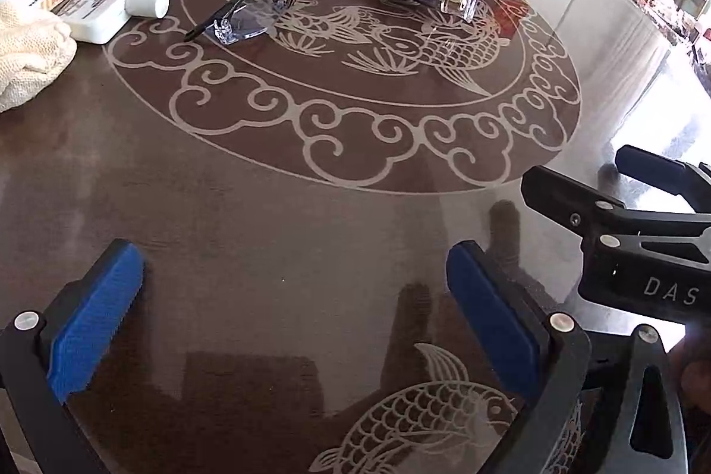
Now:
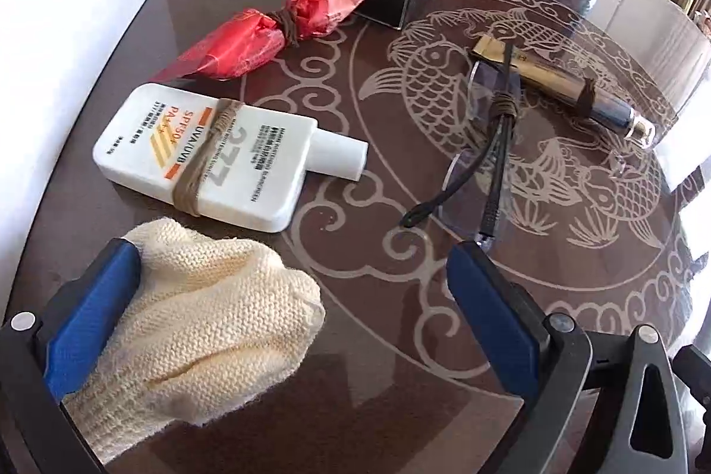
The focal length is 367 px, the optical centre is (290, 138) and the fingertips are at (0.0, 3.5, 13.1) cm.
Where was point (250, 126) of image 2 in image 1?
out of view
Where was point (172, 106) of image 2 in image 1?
out of view
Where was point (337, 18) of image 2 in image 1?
out of view
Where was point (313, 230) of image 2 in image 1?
[122, 45]
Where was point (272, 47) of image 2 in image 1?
out of view
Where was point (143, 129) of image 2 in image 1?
out of view
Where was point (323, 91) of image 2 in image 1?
out of view
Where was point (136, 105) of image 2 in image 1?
out of view
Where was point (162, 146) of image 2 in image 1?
[46, 5]
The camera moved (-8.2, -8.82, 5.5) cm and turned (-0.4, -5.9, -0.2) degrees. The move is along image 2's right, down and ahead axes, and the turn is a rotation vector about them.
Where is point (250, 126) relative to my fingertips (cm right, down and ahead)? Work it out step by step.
Match in image 1: out of view, so can't triangulate
Depth ≈ 14.6 cm
Right of the camera = (x - centre x) × depth / focal length = (250 - 290) × 14.6 / 367 = -1.6 cm
Down from the camera = (y - centre y) × depth / focal length = (126 - 138) × 14.6 / 367 = -0.5 cm
From the fingertips = (right, down, depth) - fingertips = (-1.6, -0.5, 14.6) - (0.0, 3.5, 13.1) = (-1.6, -4.0, 1.5) cm
Would the fingertips close on that exact spot? no
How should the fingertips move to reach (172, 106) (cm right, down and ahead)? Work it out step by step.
Match in image 1: out of view, so can't triangulate
Depth ≈ 15.1 cm
Right of the camera ≈ -5.1 cm
Down from the camera ≈ -1.4 cm
From the fingertips = (right, down, depth) - fingertips = (-5.1, -1.4, 15.1) - (0.0, 3.5, 13.1) = (-5.1, -4.9, 2.0) cm
Would the fingertips close on that exact spot? no
